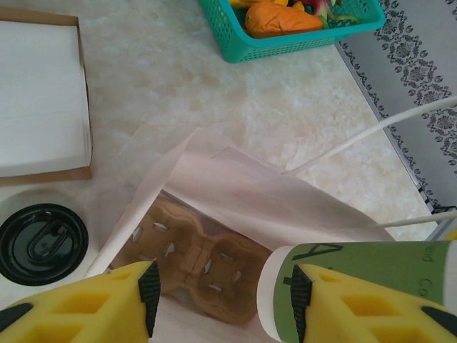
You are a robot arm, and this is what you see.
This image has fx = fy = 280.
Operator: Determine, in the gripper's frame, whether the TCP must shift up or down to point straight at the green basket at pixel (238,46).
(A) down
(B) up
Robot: (B)
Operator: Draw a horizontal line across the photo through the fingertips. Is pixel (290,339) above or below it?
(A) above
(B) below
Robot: (B)
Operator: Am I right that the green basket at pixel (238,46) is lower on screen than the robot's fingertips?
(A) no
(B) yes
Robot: (A)
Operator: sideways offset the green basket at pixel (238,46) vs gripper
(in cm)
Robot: Right: 2.0 centimeters.
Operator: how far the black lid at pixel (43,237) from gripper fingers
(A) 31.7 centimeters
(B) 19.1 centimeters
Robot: (A)
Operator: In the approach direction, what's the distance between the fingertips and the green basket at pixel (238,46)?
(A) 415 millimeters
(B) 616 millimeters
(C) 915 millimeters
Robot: (A)
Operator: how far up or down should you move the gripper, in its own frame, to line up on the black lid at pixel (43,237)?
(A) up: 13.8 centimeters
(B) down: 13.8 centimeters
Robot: (B)
